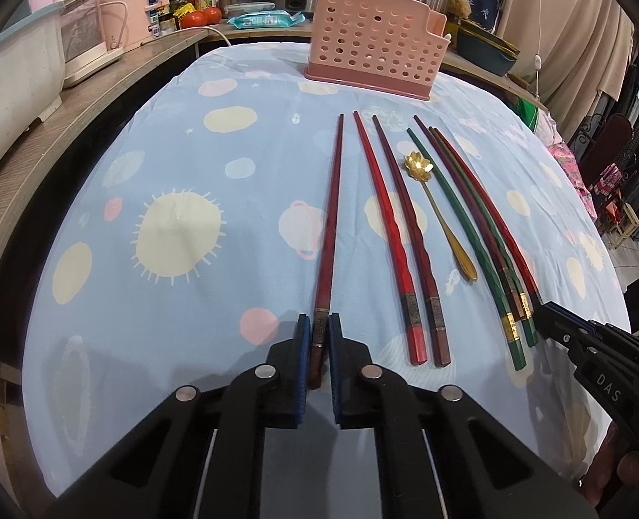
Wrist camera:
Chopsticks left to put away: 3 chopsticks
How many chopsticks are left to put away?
3 chopsticks
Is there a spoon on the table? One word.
Yes
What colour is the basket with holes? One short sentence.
The basket is pink.
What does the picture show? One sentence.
Black gripper jaws reach over a round table with a light blue patterned cloth, where red and green chopsticks, a gold spoon and a pink basket sit.
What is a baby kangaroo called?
A joey
Which is farther from the spot the photo was taken from, the spot at x=209, y=404 or the pink perforated utensil basket at x=372, y=34?
the pink perforated utensil basket at x=372, y=34
